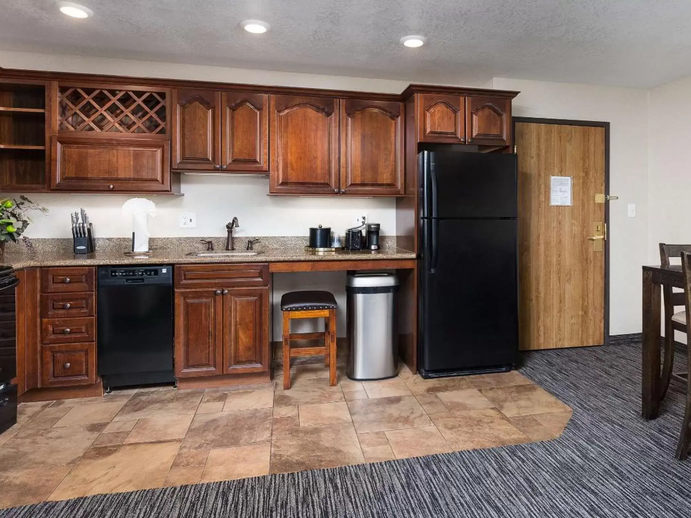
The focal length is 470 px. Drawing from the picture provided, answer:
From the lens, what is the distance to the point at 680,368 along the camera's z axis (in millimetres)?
3342

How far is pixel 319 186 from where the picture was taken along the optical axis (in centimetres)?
354

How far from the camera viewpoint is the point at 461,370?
11.0 feet

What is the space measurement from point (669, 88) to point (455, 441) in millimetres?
3518

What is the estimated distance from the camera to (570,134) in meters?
3.84

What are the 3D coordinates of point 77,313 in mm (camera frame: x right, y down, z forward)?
(-1623, 332, 3083)

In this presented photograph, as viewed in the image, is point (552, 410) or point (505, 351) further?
point (505, 351)

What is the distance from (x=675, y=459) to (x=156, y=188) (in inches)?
135

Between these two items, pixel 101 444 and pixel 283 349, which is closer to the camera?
pixel 101 444

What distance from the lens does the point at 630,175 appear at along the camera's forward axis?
3.98m

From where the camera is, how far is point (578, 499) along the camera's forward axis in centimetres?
182

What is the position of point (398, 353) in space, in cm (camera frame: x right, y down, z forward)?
(41, 71, 357)

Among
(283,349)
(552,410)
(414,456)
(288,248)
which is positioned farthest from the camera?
(288,248)

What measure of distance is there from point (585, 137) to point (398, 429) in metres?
2.96

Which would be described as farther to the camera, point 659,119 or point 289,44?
point 659,119

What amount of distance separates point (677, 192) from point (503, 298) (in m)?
1.87

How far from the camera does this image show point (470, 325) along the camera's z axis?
330 centimetres

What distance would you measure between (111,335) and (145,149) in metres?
1.25

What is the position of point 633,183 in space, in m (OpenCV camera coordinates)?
(2.56, -0.67, 3.99)

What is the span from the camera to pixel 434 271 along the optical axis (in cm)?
323

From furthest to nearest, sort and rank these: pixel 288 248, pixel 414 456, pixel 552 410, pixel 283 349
pixel 288 248
pixel 283 349
pixel 552 410
pixel 414 456

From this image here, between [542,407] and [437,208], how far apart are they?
1418 millimetres

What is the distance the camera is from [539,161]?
150 inches
